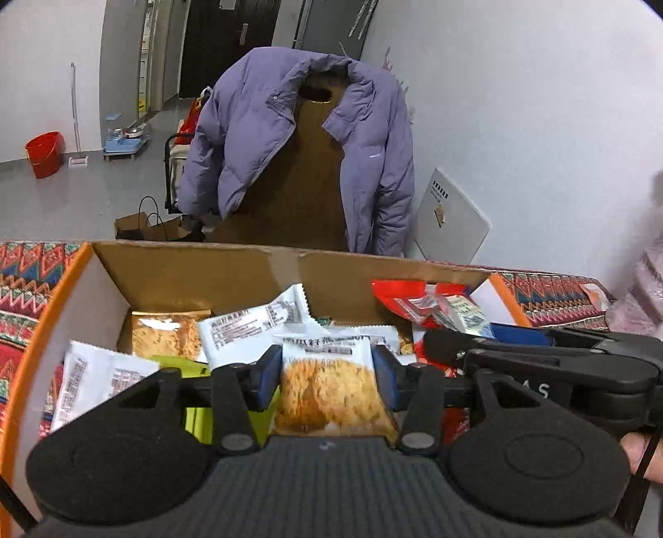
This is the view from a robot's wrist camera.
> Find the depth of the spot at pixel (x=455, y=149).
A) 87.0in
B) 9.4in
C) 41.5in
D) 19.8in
C)
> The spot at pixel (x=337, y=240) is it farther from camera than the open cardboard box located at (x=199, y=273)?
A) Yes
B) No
A)
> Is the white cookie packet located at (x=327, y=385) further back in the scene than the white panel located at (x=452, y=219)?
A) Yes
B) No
B)
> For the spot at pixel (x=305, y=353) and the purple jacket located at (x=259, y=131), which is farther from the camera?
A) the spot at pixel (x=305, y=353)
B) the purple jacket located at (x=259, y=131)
B)
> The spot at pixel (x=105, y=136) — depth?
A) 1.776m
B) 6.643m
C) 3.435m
A)
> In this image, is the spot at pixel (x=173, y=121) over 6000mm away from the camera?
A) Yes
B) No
B)
